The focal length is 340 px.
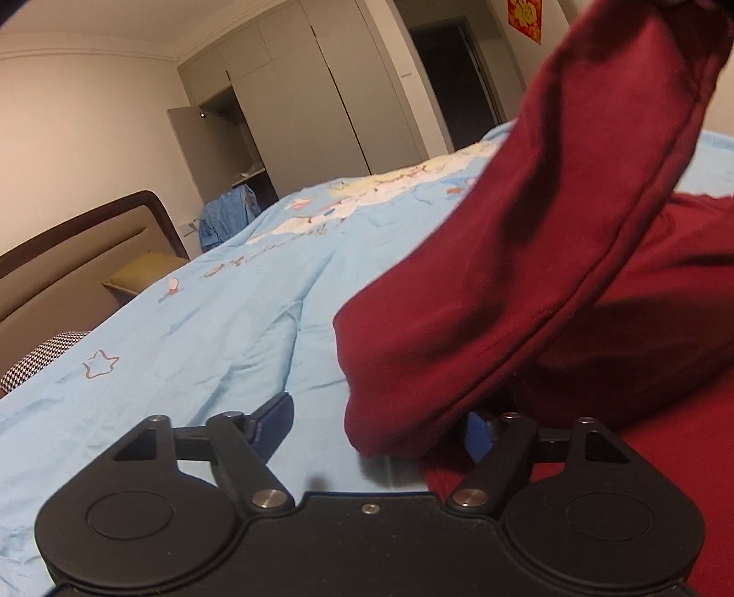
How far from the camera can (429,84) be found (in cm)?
228.3

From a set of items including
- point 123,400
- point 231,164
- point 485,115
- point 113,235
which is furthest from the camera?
point 485,115

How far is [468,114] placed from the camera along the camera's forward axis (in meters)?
3.623

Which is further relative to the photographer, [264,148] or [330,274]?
[264,148]

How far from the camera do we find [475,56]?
3.120 meters

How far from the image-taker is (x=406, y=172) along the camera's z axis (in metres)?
1.242

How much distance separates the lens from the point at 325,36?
2.093 metres

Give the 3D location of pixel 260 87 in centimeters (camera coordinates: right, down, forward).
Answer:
(-97.0, -197.3, 234.0)

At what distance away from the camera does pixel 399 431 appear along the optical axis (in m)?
0.123

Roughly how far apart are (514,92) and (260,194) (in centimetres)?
294.3

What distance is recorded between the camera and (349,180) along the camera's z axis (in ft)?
5.006

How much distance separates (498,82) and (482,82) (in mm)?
318

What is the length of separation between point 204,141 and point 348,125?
1.361 m

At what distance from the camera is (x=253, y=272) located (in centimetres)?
66.1

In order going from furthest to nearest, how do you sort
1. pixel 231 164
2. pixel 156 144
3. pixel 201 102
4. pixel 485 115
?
pixel 485 115 → pixel 231 164 → pixel 201 102 → pixel 156 144

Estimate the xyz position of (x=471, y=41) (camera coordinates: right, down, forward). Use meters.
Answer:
(1.169, -3.297, 2.990)

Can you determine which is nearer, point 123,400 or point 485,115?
point 123,400

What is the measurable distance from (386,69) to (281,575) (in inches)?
116.56

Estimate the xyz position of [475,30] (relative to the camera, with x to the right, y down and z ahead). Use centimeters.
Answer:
(117.9, -332.0, 279.7)

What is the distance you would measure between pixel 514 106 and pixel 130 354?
409.6 centimetres

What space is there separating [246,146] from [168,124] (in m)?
1.085

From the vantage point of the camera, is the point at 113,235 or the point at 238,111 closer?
the point at 113,235

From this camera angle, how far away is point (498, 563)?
0.047 m
